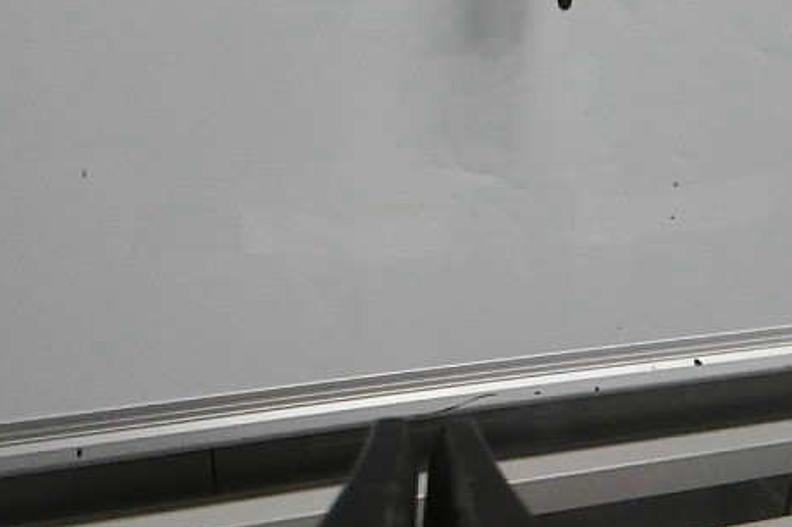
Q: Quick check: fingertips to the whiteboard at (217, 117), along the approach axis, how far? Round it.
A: The whiteboard at (217, 117) is 16 cm ahead.
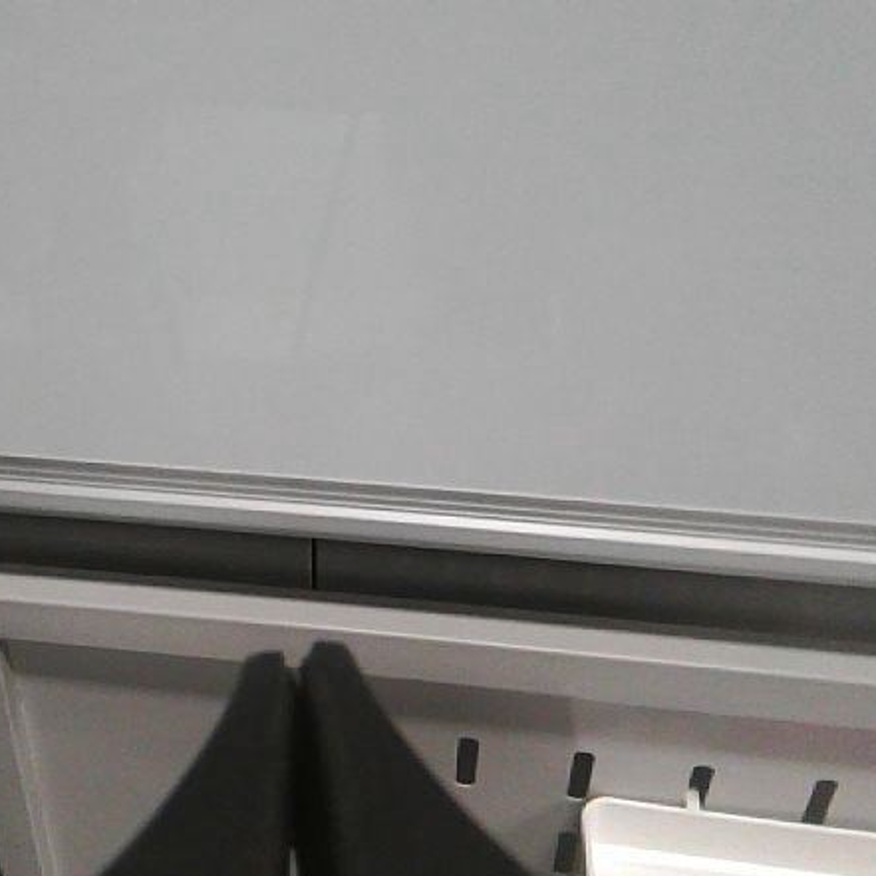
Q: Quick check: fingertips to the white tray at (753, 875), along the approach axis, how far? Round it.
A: The white tray at (753, 875) is 18 cm ahead.
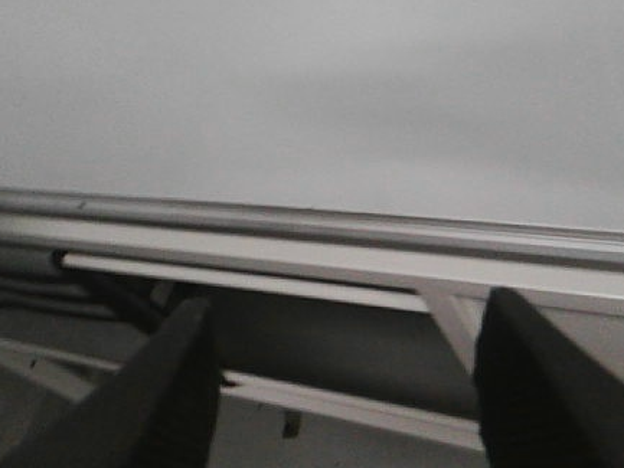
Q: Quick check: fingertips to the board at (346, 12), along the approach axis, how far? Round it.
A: The board at (346, 12) is 13 cm ahead.
